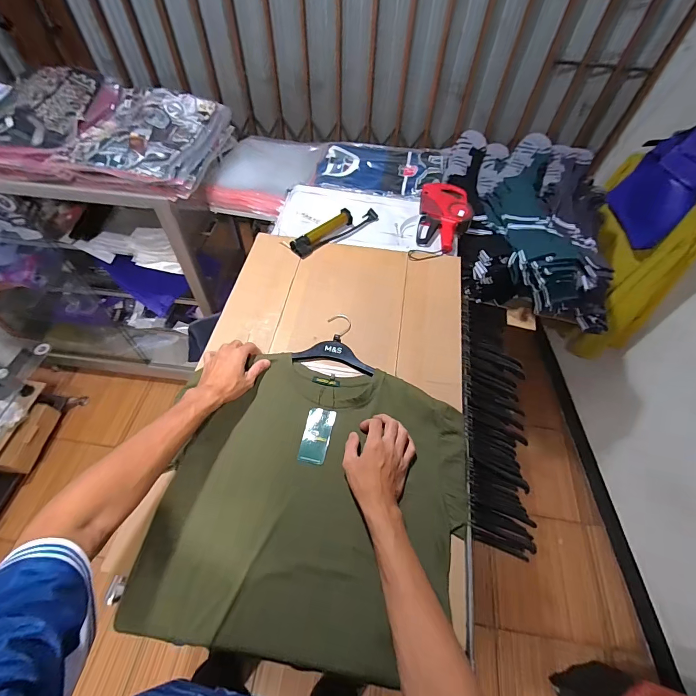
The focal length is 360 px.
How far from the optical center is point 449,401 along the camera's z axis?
65.8 cm

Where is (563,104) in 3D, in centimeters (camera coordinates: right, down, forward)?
(106.8, -120.8, 177.9)

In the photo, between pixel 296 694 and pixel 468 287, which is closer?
pixel 468 287

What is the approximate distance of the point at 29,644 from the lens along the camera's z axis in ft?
0.770

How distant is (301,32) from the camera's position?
171.9cm

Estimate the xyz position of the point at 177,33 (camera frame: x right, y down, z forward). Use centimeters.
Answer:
(-88.2, -162.5, 185.9)

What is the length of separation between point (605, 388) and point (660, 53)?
57.92 inches

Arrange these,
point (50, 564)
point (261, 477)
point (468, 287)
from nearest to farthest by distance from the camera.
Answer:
point (50, 564), point (261, 477), point (468, 287)

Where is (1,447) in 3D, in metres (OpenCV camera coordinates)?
(-1.333, 0.382, 1.383)

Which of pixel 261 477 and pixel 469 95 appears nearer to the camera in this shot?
pixel 261 477

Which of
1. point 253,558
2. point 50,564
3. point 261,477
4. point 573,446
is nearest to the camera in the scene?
point 50,564

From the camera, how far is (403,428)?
60.2 centimetres

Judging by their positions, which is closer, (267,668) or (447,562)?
(447,562)

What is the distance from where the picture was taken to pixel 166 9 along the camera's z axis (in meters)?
1.788

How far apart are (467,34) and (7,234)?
2049 mm

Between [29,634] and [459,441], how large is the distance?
547 millimetres

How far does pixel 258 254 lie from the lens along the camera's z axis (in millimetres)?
868

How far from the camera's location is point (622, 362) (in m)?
1.605

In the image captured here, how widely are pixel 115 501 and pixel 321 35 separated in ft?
6.967

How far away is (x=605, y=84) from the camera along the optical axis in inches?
66.23

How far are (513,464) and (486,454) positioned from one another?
7.1cm

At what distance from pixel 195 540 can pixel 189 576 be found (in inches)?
1.77

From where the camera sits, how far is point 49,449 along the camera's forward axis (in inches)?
63.86
